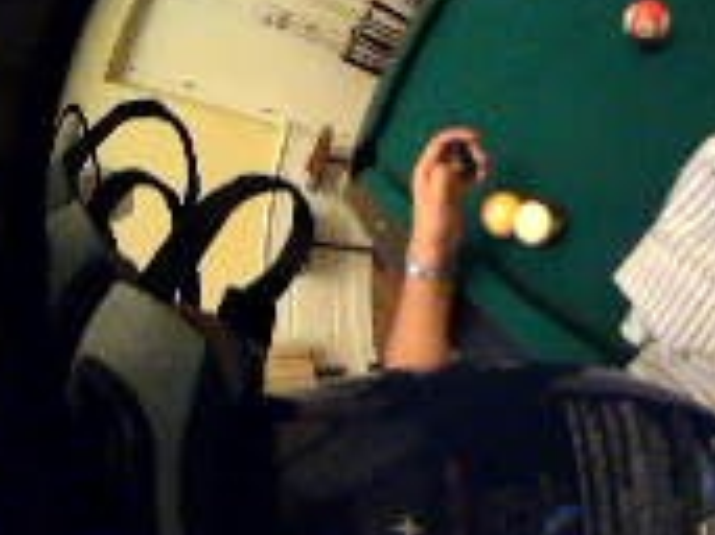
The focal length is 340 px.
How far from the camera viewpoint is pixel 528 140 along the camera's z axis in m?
0.416

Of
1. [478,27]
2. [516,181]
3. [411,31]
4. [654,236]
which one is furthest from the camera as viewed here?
[411,31]

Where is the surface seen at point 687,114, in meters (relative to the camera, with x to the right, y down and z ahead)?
(0.304, -0.154, 0.195)

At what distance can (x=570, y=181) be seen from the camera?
1.120 feet

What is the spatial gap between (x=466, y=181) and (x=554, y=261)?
0.471 ft

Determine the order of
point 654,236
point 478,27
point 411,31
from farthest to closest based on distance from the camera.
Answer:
point 411,31
point 478,27
point 654,236

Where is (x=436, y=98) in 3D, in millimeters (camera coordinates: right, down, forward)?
(146, -366, 694)

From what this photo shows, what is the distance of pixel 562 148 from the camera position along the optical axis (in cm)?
35.6

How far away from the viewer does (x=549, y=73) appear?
387 millimetres

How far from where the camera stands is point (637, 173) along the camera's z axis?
254 mm

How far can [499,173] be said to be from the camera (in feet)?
1.538

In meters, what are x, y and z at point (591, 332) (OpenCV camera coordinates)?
(0.239, 0.079, 0.306)

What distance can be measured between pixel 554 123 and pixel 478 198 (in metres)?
0.172

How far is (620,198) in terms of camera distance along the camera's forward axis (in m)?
0.274

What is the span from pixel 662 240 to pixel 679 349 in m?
0.105

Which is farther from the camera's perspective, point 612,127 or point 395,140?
point 395,140

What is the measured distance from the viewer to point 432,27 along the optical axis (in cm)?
80.9

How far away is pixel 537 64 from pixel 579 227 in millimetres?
287

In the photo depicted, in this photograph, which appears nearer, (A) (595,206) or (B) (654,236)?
(B) (654,236)

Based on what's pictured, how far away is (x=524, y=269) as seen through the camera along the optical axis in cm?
40.5

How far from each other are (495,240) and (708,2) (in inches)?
17.35

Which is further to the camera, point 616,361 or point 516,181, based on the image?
point 516,181

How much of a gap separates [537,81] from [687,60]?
24.0 centimetres
